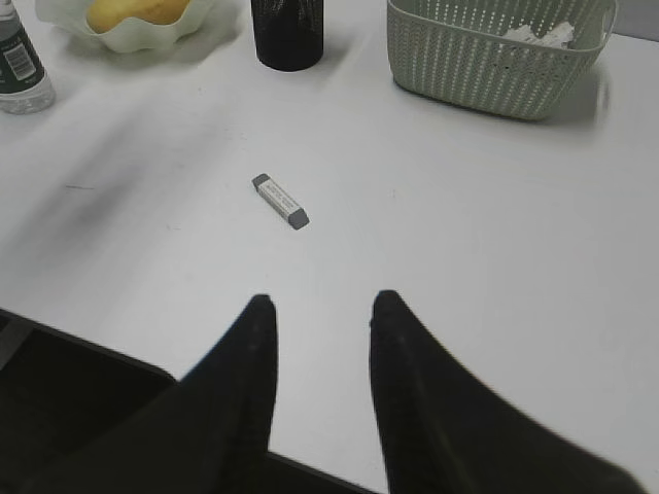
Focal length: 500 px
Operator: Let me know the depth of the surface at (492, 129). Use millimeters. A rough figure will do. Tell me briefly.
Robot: Close to 502 millimetres.
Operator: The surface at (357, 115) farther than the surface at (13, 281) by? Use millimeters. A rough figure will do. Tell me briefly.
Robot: About 123 millimetres further away.
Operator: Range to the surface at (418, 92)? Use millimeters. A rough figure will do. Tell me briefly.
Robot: It's about 527 millimetres away.
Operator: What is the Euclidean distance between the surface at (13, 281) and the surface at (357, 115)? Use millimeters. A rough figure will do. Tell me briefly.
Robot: I get 333 millimetres.
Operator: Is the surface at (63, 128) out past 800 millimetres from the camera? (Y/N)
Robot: N
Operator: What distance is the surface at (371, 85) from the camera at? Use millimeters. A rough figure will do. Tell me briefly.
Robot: Looks like 541 millimetres.
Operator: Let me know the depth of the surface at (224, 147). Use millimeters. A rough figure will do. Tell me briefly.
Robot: It's roughly 479 millimetres from the lens.
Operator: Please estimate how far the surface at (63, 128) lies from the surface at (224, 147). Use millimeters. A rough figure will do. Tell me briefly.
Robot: Around 159 millimetres, point to point.
